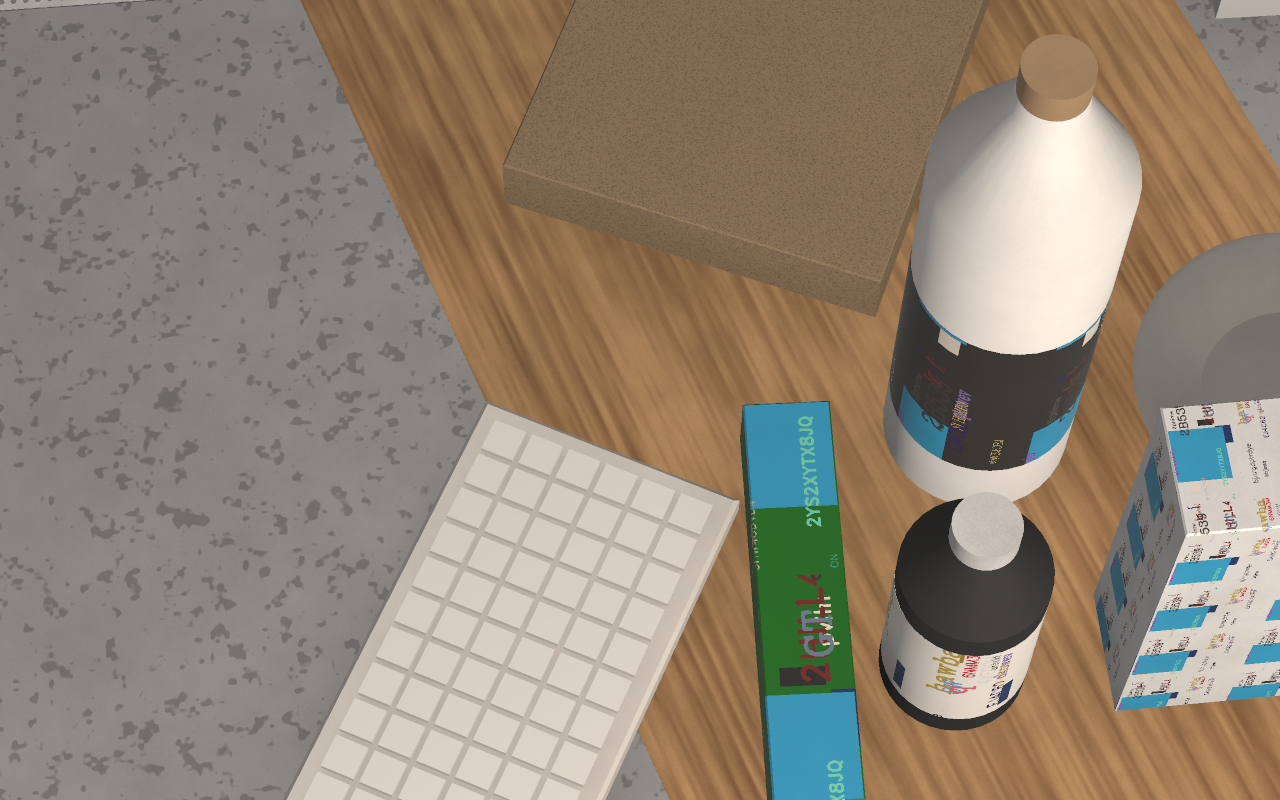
the spot at column 557, row 711 depth estimate (feet): 4.5
the bottle near column 1009, row 277 depth estimate (feet): 4.1
the spot at column 928, row 431 depth estimate (feet): 4.6
the spot at column 894, row 71 depth estimate (feet): 4.9
the spot at column 741, row 232 depth estimate (feet): 4.8
the spot at column 1029, row 642 depth estimate (feet): 4.3
depth at the spot at column 855, row 783 (feet): 4.4
distance camera to the spot at column 912, row 390 (feet): 4.5
